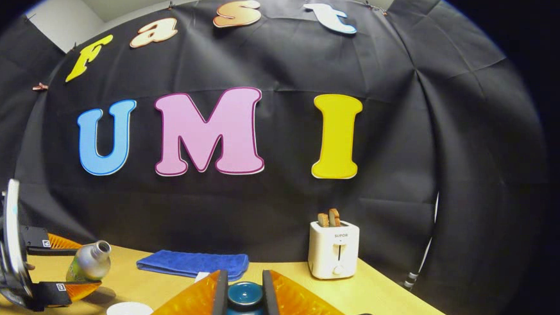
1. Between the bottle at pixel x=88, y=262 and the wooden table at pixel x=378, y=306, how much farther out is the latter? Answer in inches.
3.7
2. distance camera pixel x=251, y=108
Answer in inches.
23.7
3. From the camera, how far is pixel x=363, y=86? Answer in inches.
23.3
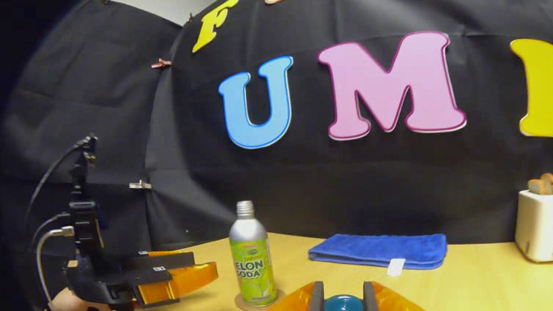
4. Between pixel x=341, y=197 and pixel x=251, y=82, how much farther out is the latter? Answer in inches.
7.5
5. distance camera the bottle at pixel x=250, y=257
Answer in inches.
11.4
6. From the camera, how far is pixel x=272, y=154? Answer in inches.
29.8
